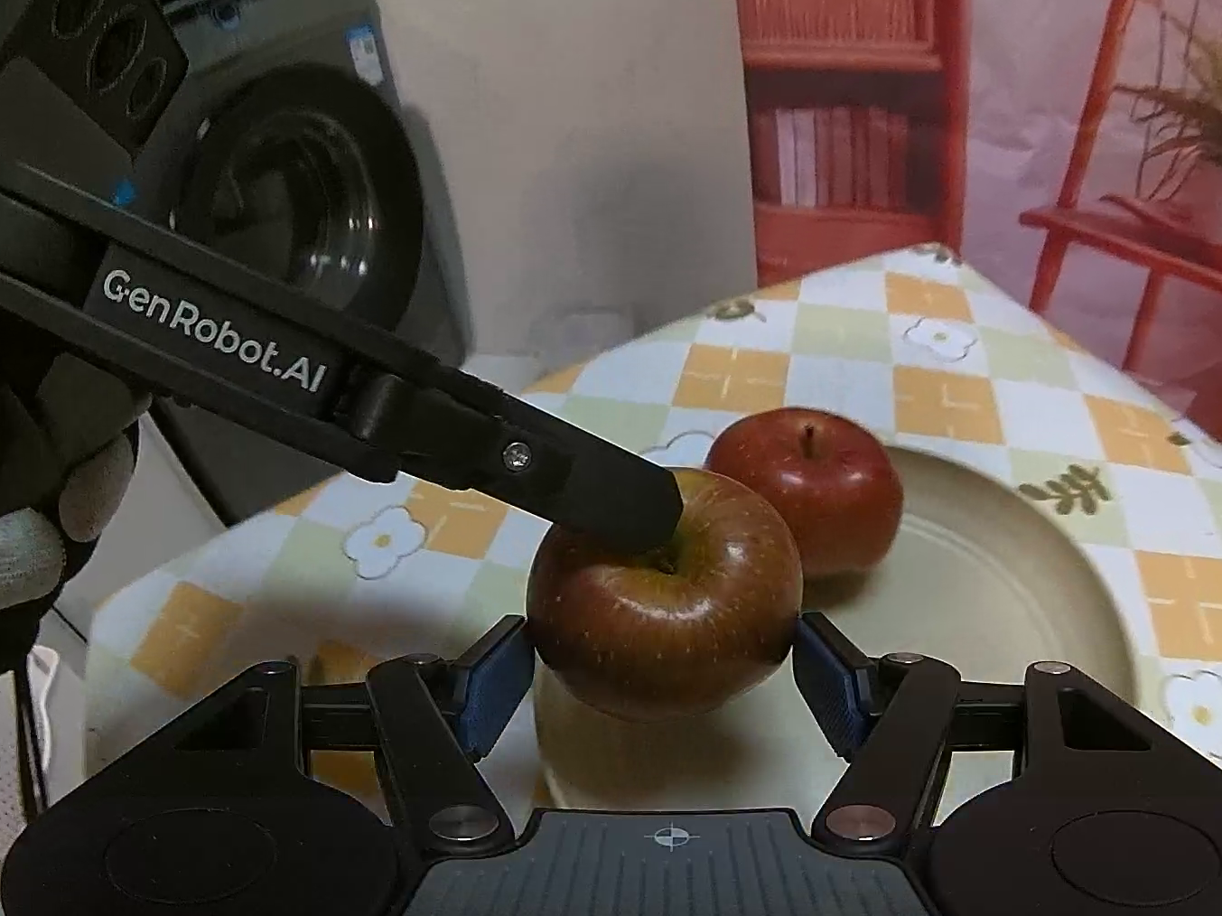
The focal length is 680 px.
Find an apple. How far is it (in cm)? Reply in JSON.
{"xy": [666, 632], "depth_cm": 12.0}
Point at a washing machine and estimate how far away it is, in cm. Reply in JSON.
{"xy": [285, 159], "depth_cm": 85.2}
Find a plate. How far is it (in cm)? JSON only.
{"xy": [983, 587], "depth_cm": 22.6}
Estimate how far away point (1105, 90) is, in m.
0.45
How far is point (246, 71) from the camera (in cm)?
64.7
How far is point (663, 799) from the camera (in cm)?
18.8
